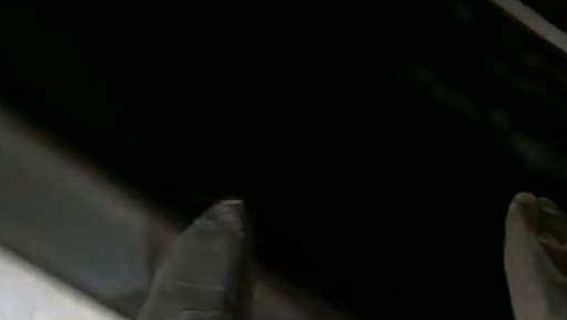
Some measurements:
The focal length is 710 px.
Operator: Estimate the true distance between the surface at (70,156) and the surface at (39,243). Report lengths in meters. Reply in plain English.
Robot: That's roughly 0.033 m.
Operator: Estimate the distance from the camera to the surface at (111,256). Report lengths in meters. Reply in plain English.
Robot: 0.225 m, roughly.
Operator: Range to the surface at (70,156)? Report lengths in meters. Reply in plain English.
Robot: It's 0.212 m away.
